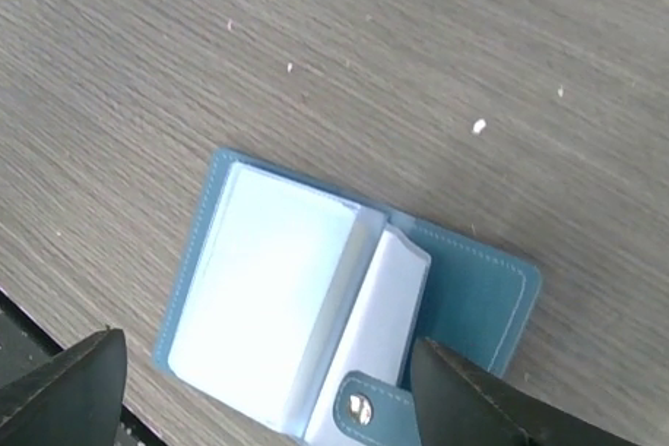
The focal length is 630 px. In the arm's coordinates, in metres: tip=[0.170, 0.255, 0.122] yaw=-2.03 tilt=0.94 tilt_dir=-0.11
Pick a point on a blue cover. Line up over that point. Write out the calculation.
Blue cover: pixel (484, 284)
Where the gripper would land: (373, 320)
Error right in the image ~ 0.039 m
Error up in the image ~ 0.014 m
Image right, in the arm's axes = (cos(yaw), sin(yaw)) = (cos(-2.03), sin(-2.03)) = (-0.443, -0.896)
Image up, in the arm's axes = (-sin(yaw), cos(yaw)) = (0.896, -0.443)
Move = error right * image right + error up * image up = 0.039 * (-0.443, -0.896) + 0.014 * (0.896, -0.443) = (-0.005, -0.041) m
Target = tip + move = (0.170, 0.255) + (-0.005, -0.041) = (0.165, 0.214) m
Length of the move = sqrt((-0.005)**2 + (-0.041)**2) = 0.041 m
Lined up already (within 0.02 m)? 0.041 >= 0.02, so no
